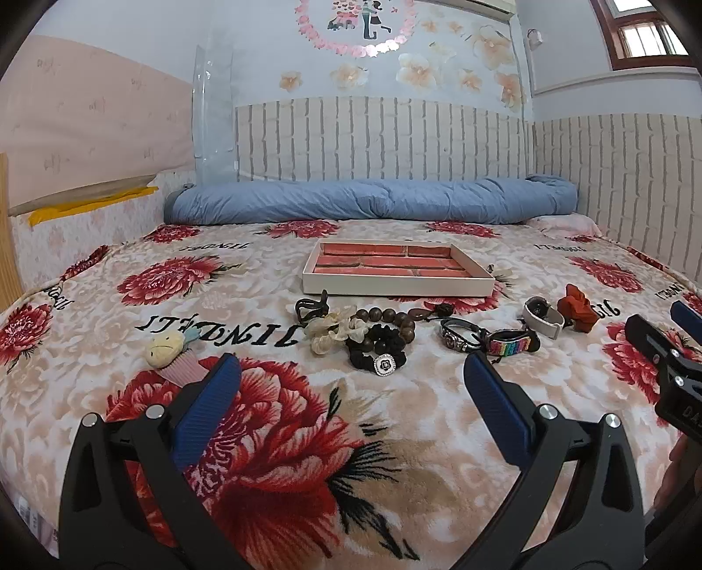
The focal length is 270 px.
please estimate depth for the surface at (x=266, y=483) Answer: roughly 14.0 cm
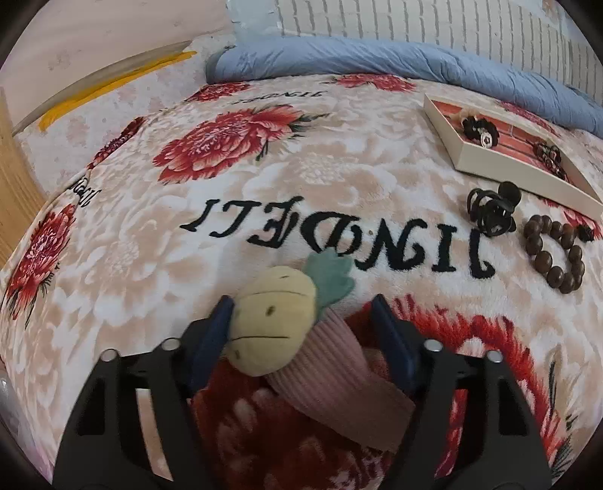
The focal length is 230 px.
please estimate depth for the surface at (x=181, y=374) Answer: roughly 6.0 cm
